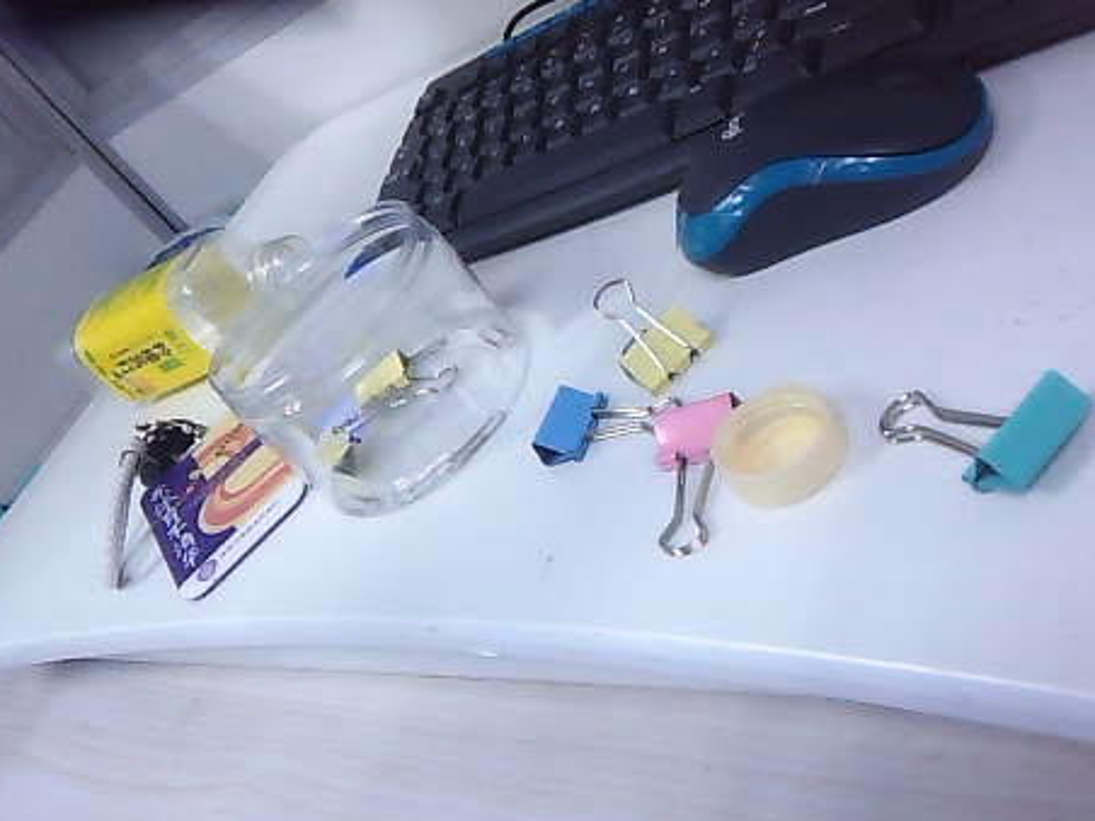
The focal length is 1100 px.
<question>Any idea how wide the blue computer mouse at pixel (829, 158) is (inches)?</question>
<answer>1.9 inches</answer>
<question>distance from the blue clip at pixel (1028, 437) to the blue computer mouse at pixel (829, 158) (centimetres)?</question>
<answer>12.2 centimetres</answer>
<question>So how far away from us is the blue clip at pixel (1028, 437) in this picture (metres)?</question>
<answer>0.234 metres</answer>
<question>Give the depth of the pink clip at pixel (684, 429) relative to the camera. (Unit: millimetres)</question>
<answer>313 millimetres</answer>
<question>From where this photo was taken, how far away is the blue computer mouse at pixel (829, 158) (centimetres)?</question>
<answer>32.0 centimetres</answer>
